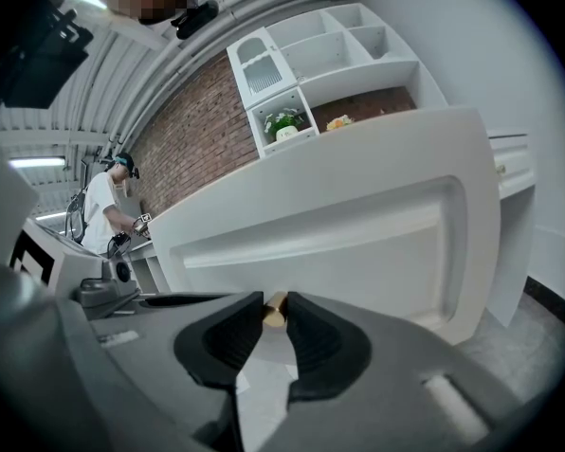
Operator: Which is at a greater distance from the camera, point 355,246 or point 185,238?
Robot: point 185,238
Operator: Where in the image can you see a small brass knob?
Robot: 274,308
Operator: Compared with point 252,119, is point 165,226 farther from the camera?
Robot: no
